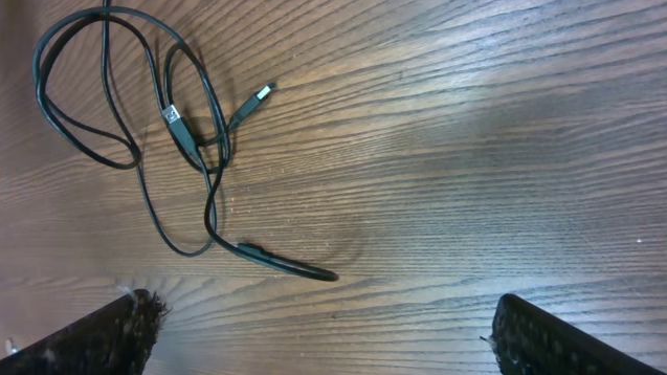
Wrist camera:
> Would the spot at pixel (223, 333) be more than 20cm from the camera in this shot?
yes
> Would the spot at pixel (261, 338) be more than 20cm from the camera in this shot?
yes
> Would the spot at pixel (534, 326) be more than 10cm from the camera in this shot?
no
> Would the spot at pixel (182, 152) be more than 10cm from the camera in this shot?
yes
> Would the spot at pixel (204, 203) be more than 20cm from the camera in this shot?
yes
